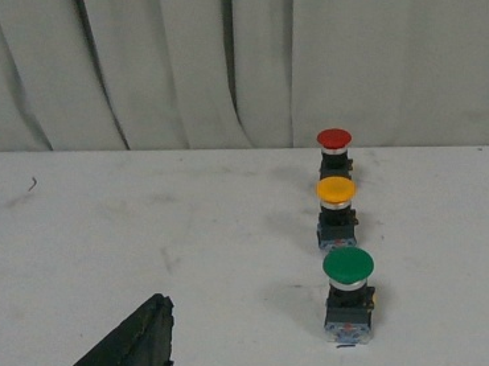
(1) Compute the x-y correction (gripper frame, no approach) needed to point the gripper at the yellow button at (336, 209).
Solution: 0.4 centimetres to the right, 19.9 centimetres down
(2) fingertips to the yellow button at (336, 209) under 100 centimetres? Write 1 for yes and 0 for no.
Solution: 1
